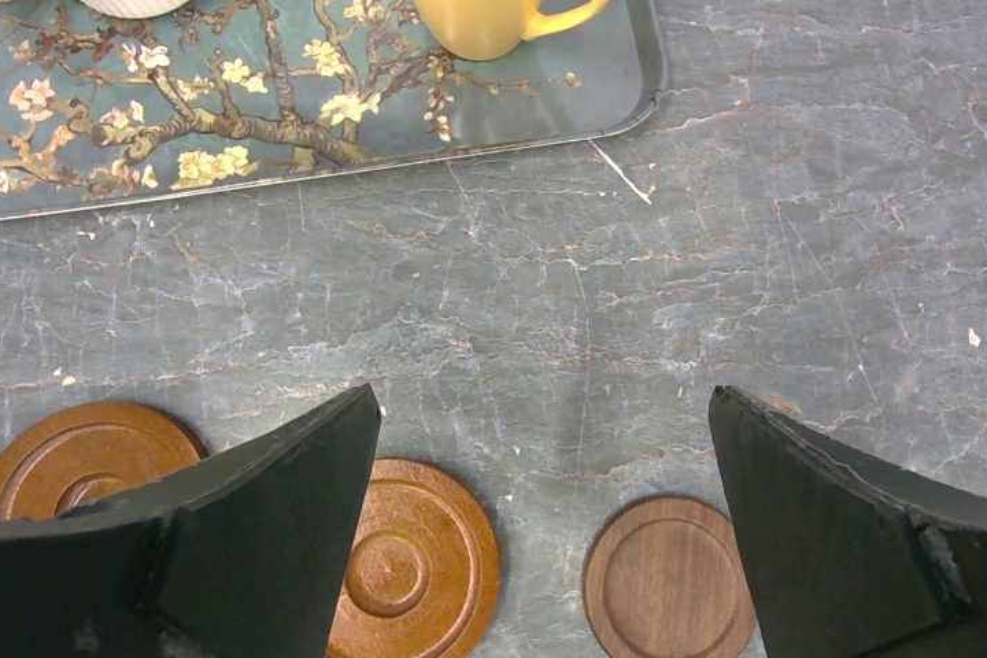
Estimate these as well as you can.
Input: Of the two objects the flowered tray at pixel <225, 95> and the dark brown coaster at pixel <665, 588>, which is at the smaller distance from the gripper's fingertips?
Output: the dark brown coaster
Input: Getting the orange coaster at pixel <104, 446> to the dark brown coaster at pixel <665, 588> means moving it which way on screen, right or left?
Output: right
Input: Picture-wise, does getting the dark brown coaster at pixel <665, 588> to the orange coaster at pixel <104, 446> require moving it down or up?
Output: up
